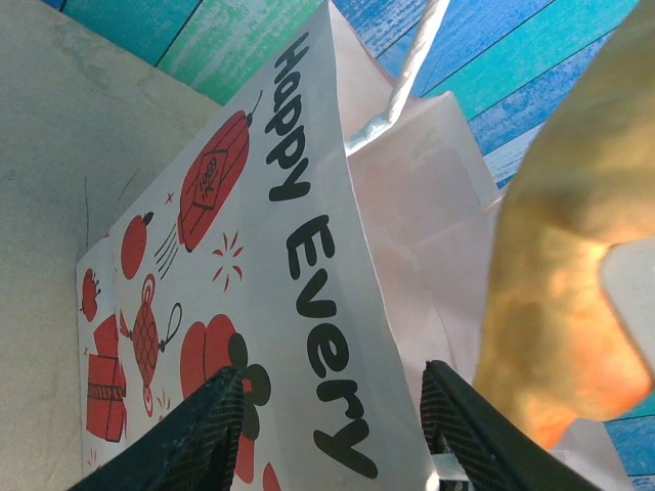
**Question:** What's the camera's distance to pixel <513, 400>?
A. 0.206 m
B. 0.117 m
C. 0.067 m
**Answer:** B

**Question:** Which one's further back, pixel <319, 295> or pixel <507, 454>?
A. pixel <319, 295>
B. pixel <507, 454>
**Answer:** A

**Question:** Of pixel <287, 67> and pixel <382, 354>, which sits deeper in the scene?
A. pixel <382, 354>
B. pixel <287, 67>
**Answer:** B

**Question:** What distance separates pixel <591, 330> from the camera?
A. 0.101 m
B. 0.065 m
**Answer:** A

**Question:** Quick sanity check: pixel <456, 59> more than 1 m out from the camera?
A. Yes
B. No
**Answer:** B

